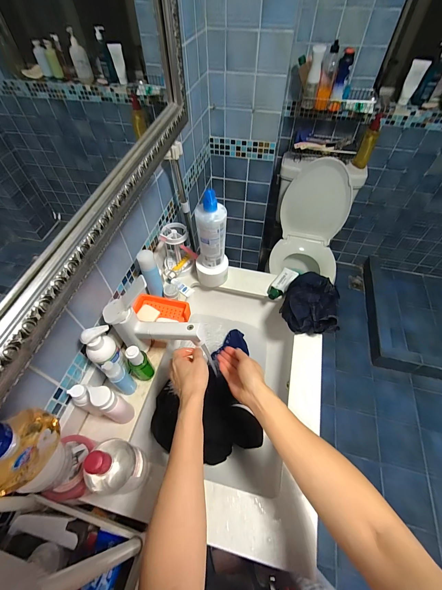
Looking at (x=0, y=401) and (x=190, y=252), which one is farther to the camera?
(x=190, y=252)

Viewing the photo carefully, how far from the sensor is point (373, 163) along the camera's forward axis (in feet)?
4.51

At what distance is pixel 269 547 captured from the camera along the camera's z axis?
0.42m

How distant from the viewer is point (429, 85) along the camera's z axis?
111.0 cm

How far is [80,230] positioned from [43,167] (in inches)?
83.12

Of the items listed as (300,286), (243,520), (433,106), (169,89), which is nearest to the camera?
(169,89)

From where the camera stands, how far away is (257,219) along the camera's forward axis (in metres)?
1.29

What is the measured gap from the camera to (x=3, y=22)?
1.33 meters

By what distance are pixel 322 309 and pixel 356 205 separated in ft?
4.12

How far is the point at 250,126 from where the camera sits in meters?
0.97

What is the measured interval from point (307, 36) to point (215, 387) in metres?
1.38

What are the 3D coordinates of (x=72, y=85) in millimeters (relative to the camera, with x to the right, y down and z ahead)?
(-796, -1123, 1402)

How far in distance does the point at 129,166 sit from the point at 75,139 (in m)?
1.81

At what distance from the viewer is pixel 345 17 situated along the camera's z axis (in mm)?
989

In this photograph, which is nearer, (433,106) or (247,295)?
(247,295)

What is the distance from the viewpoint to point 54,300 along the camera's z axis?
21.7cm

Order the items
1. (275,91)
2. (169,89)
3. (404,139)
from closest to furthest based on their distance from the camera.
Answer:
1. (169,89)
2. (275,91)
3. (404,139)

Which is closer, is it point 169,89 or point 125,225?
point 169,89

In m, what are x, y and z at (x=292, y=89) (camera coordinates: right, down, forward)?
(0.328, -0.949, 1.206)

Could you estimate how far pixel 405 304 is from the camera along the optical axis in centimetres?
168.9

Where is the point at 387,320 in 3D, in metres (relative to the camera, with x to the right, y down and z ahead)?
(0.951, 0.144, 1.493)

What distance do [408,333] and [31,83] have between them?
8.445 ft

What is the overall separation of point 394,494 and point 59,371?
145.7 cm
